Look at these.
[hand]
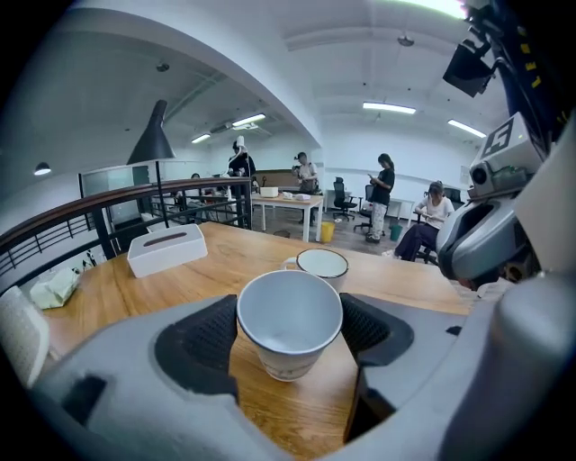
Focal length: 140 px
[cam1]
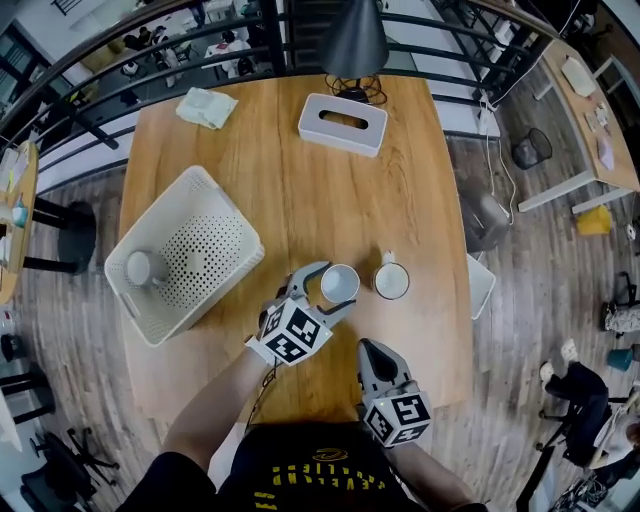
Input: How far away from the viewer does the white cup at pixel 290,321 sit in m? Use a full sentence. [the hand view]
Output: The distance between the camera and the white cup at pixel 290,321 comes out to 0.10 metres.
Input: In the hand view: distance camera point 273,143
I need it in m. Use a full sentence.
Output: Relative to the camera, point 273,143 sits at a depth of 4.48 metres.
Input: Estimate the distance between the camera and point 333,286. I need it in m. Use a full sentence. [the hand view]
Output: The photo places point 333,286 at a depth of 0.16 metres.
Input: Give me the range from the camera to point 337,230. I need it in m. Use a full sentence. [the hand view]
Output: The camera sees point 337,230 at a depth of 2.79 metres.
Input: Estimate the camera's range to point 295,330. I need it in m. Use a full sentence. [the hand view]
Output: The camera sees point 295,330 at a depth of 0.09 metres.
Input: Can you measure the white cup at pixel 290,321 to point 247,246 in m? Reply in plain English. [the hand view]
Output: Straight-line distance, the white cup at pixel 290,321 to point 247,246: 0.36 metres.
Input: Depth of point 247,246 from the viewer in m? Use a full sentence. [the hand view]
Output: Seen from the camera, point 247,246 lies at a depth of 0.43 metres.
